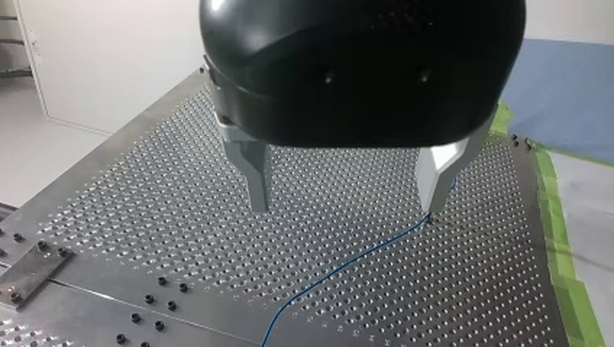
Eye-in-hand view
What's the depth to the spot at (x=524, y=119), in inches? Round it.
46
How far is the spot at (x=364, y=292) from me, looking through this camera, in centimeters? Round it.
60
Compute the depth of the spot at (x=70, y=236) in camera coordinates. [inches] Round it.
24
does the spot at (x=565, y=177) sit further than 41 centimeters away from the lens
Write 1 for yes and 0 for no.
1
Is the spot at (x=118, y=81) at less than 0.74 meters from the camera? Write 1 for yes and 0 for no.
0
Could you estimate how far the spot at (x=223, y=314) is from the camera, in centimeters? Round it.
55
